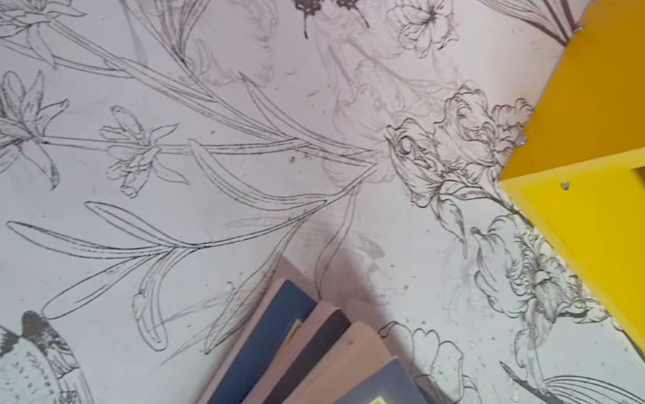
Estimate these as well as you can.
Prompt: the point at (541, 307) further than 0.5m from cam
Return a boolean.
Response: false

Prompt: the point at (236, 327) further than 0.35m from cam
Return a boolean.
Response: false

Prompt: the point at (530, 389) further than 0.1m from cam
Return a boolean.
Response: true

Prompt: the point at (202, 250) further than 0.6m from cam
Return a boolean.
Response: false

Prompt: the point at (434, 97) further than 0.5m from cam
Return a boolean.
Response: false

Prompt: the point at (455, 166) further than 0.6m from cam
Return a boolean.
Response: false

